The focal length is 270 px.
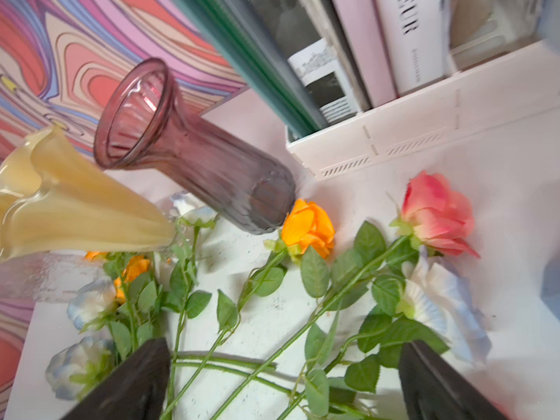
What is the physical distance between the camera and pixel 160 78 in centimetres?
23.6

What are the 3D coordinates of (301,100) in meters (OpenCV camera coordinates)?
(0.021, -0.102, 0.261)

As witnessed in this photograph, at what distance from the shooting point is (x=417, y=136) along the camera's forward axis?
0.918 feet

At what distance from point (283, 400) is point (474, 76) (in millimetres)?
355

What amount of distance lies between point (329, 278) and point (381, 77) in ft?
0.64

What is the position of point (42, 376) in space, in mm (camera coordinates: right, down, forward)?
(-510, 334, 596)

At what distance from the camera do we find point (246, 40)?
0.20 metres

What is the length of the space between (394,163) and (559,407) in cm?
23.6

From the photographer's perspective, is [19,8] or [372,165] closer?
[372,165]

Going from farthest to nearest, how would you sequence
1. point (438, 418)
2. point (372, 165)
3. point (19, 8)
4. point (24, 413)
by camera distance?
point (24, 413), point (19, 8), point (372, 165), point (438, 418)

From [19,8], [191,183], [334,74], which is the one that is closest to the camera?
[334,74]

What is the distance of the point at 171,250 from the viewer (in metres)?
0.45

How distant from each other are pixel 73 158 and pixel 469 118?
424 millimetres

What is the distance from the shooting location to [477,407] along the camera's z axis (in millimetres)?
59

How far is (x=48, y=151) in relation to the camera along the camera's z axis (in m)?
0.28

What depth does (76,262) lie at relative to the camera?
20.22 inches

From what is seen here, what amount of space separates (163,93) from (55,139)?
175mm

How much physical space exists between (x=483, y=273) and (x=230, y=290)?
0.31m

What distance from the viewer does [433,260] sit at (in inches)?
9.03

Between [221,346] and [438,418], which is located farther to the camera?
[221,346]

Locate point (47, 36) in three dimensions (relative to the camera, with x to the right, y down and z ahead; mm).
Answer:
(-392, -273, 456)

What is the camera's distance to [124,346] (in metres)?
0.42
